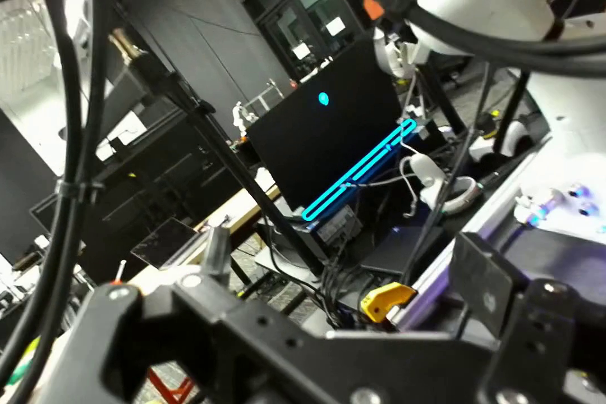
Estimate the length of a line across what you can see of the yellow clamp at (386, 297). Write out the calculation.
Actual size ~ 7.0 cm
Opposite edges: (366, 313), (404, 285)
Size in pixels = sqrt((404 - 366)**2 + (313 - 285)**2) = 47 px
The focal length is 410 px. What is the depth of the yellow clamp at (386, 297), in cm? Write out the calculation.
Depth = focal length * actual size / size in pixels = 410 * 7.0 / 47 = 61.1 cm
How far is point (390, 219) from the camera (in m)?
0.921
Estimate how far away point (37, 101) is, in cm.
501.6
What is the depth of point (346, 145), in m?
0.963
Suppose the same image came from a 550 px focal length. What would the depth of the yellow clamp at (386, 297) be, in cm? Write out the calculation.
Depth = focal length * actual size / size in pixels = 550 * 7.0 / 47 = 81.9 cm
